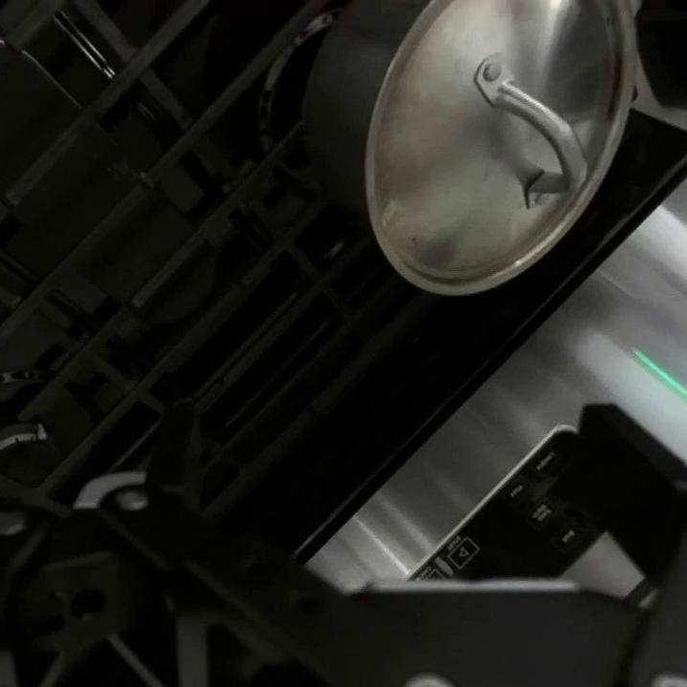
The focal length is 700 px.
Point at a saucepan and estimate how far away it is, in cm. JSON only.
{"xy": [470, 92], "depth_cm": 35.9}
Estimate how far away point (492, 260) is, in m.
0.435
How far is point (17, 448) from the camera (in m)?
0.471
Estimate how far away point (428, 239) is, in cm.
40.8
